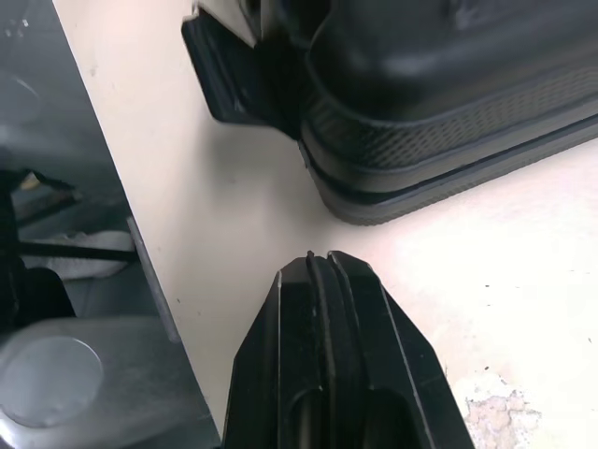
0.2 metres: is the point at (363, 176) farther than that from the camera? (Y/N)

N

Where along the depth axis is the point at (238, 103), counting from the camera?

Roughly 0.080 metres.

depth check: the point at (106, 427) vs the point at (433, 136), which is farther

Looks like the point at (106, 427).

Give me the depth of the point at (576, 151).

It's roughly 0.105 metres from the lens.

